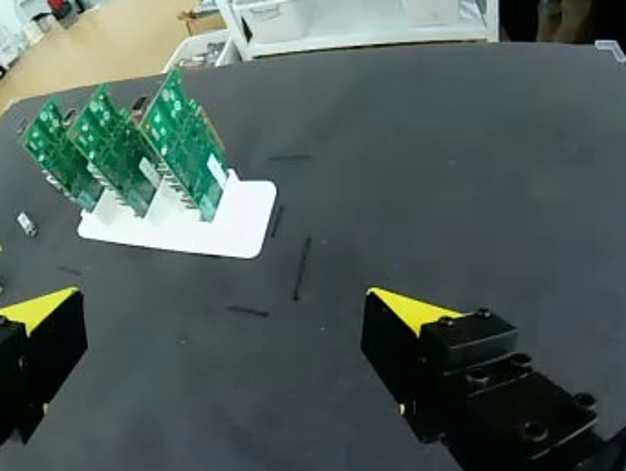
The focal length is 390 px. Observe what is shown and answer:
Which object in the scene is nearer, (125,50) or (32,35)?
(125,50)

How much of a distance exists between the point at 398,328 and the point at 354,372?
0.602 feet

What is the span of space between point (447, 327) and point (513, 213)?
0.253m

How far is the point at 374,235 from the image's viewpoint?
0.314 m

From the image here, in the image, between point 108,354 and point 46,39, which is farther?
point 46,39

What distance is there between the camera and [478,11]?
4.329ft

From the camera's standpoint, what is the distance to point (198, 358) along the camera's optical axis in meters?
0.288

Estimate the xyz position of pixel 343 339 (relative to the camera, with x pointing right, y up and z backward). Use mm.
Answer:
(24, -76, -275)

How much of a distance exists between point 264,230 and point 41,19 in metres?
4.698

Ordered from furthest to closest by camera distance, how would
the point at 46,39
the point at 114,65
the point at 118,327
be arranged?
1. the point at 46,39
2. the point at 114,65
3. the point at 118,327

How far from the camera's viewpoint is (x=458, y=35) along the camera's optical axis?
1.341m

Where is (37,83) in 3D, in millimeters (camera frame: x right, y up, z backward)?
(-2225, 1174, -2374)

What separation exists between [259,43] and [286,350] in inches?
62.51

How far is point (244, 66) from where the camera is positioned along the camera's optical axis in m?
0.485

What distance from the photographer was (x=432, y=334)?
0.254 feet

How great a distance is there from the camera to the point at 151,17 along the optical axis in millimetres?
2428

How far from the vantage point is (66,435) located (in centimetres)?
26.1

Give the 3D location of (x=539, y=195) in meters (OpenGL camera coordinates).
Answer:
(0.197, 0.024, -0.292)

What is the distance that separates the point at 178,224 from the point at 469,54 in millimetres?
383

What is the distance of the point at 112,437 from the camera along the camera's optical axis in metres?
0.258

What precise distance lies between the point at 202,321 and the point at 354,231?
0.144 meters

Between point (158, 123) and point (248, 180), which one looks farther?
point (248, 180)

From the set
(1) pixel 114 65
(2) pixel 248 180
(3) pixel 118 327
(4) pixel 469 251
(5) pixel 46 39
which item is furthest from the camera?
(5) pixel 46 39
